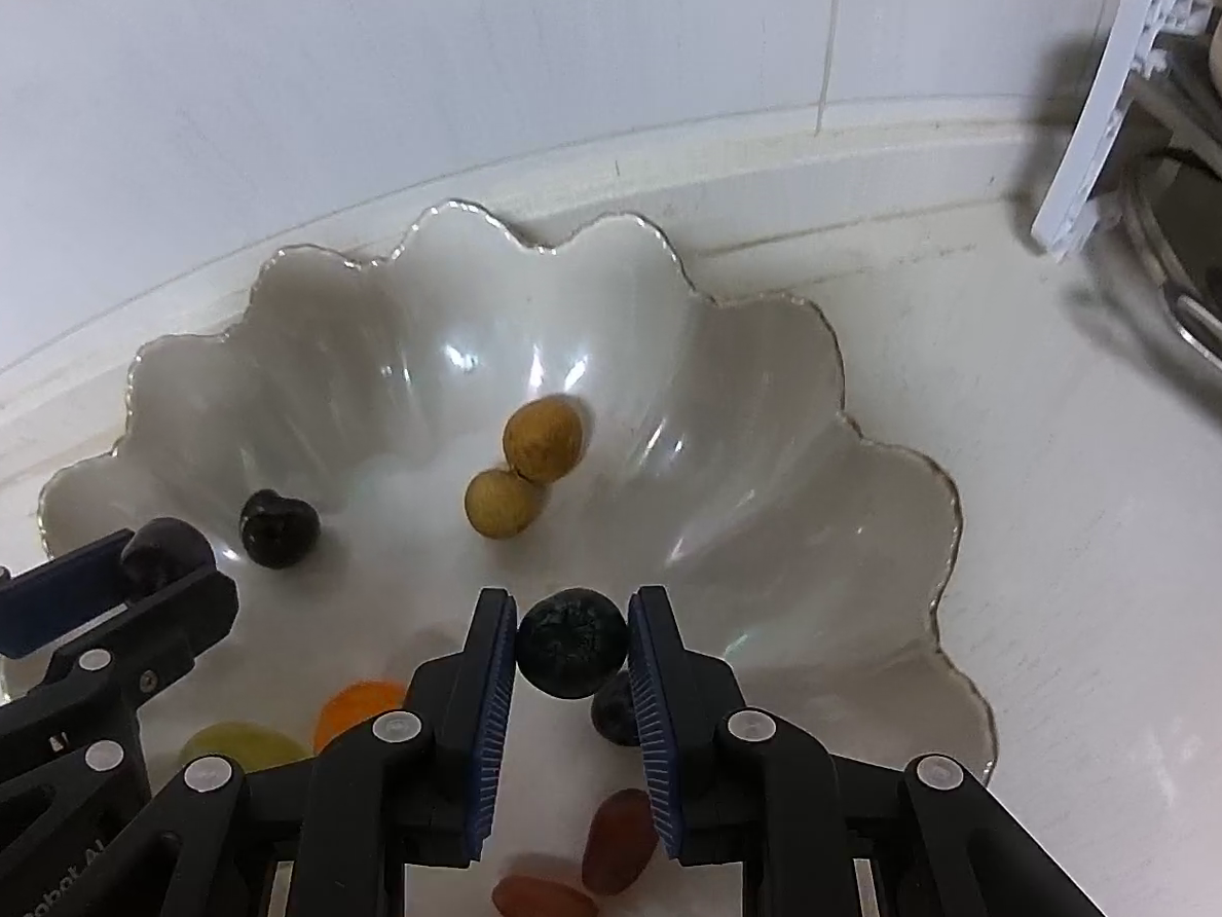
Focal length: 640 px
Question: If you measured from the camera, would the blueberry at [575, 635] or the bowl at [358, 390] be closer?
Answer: blueberry

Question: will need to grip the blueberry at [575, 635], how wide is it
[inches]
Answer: 0.9

